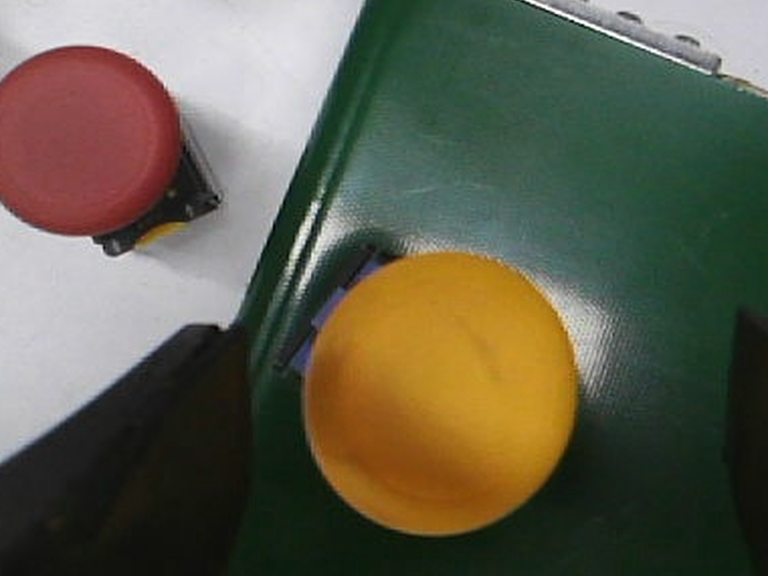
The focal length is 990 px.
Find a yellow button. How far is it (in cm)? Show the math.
Location: (439, 393)
Endpoints: (440, 251), (440, 536)
Size in pixels = 536 − 251 = 285 px
Real size ≈ 3.8 cm
Depth = focal length × real size / size in pixels = 990 × 3.8 / 285 = 13.2 cm
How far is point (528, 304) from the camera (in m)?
0.138
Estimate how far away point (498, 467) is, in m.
0.130
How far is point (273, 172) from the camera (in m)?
0.277
